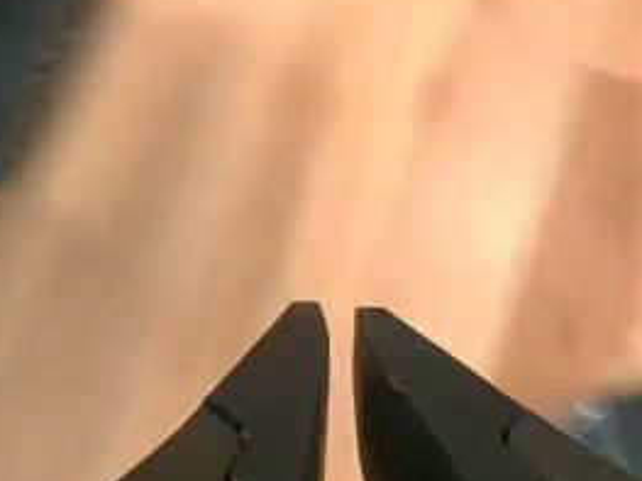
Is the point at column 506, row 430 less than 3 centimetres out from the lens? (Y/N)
N

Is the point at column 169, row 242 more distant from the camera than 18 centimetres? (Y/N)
Y

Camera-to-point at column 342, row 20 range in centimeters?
25.6 centimetres

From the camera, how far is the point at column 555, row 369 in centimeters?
23.1 centimetres

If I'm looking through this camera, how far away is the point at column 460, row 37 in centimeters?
25.5 centimetres

